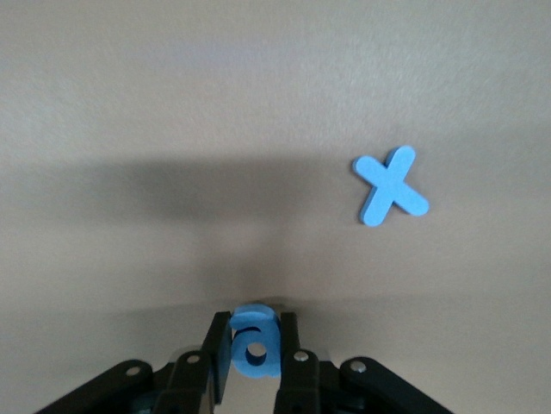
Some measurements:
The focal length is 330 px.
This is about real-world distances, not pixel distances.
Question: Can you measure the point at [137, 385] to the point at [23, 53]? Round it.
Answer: I get 0.15 metres.

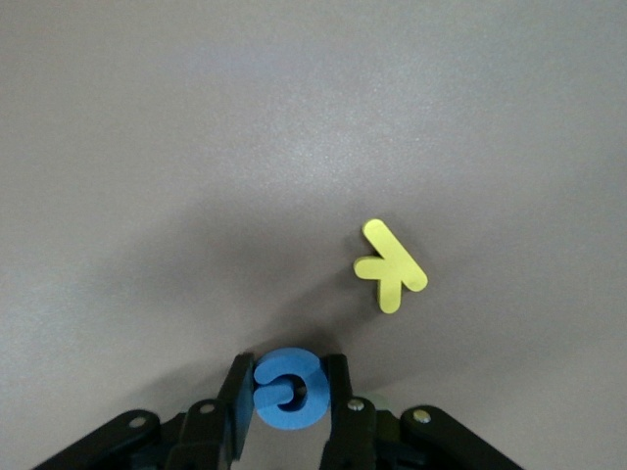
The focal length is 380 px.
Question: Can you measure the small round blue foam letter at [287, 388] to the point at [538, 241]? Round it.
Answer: I get 0.11 metres.

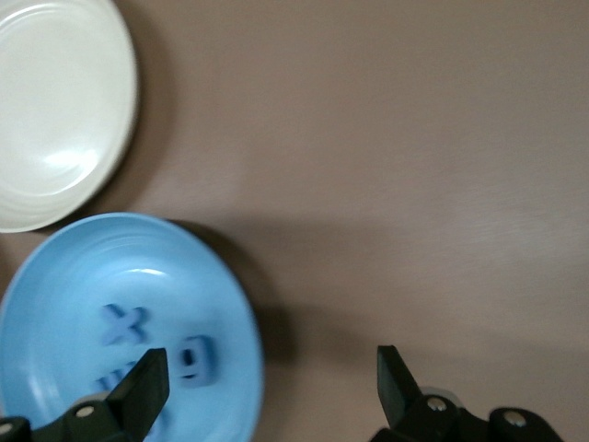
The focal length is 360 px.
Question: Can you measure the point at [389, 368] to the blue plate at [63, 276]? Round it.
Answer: I get 0.24 metres.

